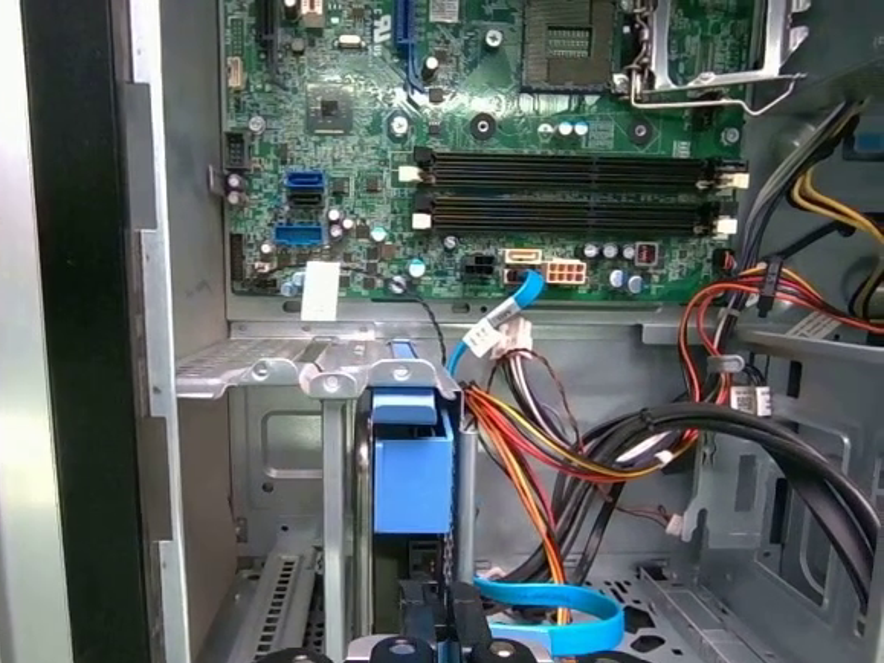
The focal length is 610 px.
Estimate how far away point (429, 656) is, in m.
0.110
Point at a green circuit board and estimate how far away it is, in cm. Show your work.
Location: (315, 95)
Endpoints: (226, 151), (739, 151)
Size in pixels = 739 - 226 = 513 px
Actual size ≈ 24.6 cm
Depth = focal length × actual size / size in pixels = 610 × 24.6 / 513 = 29.3 cm
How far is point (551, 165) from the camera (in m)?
0.285
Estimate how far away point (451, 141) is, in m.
0.286
